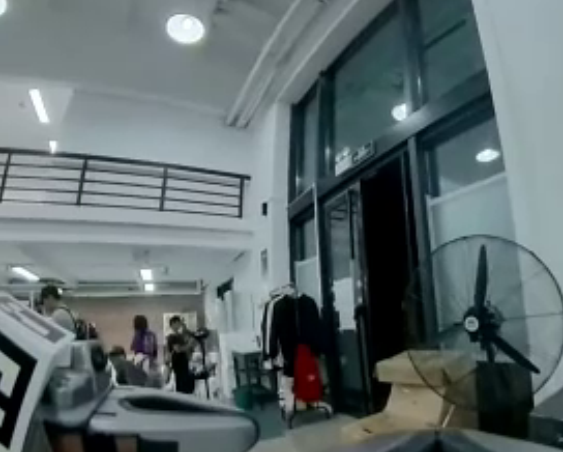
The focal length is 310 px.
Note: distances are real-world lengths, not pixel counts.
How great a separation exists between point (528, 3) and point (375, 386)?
323.2 cm

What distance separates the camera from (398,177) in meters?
2.629

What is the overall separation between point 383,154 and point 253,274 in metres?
3.407

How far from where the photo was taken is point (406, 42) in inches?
111.74

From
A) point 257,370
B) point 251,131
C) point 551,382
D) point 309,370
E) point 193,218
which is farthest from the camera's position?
point 251,131

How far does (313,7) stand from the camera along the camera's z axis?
3971 mm

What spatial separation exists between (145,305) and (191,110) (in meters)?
3.739

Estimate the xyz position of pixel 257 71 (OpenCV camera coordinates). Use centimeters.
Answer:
(-50.8, -245.0, 523.0)

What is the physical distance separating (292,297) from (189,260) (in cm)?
366.7

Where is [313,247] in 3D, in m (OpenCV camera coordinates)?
(0.412, 0.284, 4.273)

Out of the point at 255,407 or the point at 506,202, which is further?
the point at 255,407

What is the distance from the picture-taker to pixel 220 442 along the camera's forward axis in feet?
0.554

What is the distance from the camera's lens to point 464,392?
1.309m

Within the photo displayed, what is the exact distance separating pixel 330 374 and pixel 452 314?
2.452 meters

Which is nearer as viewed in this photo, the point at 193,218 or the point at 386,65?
the point at 386,65

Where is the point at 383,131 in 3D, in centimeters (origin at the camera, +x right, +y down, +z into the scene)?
(97.9, -99.6, 311.5)

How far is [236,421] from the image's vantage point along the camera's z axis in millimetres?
180

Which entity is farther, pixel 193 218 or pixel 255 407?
pixel 193 218

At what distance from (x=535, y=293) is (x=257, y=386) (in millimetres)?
4509

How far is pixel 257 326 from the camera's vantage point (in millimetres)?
5134

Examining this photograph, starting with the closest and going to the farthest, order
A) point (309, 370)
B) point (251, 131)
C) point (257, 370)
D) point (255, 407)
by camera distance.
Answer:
point (309, 370) → point (255, 407) → point (257, 370) → point (251, 131)

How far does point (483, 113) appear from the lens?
1925 millimetres

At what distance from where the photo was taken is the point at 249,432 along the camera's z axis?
17.7cm
